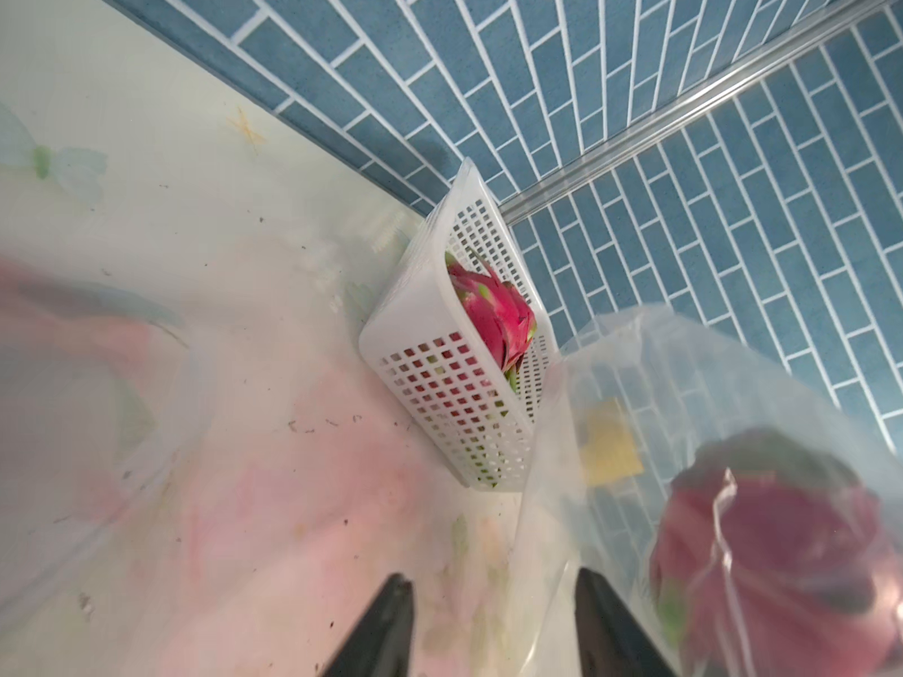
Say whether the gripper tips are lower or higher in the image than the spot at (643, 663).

higher

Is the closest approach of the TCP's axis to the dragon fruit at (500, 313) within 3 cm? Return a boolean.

false

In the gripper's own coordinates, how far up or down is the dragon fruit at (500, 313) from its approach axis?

down 4.5 cm

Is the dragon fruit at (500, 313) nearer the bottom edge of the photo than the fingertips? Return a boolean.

false

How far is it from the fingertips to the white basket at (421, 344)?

18.8 cm

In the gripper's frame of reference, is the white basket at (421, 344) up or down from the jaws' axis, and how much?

down 2.1 cm

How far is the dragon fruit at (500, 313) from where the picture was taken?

38.5 cm

